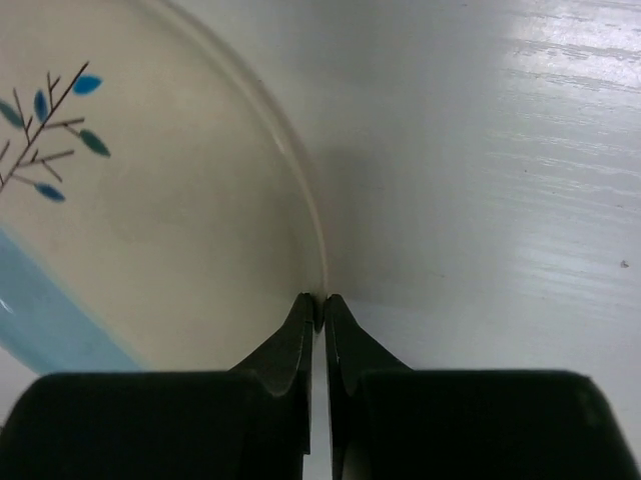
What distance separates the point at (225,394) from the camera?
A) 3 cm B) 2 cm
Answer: A
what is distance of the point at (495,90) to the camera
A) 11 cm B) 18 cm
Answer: A
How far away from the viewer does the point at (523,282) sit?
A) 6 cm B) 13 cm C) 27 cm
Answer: B
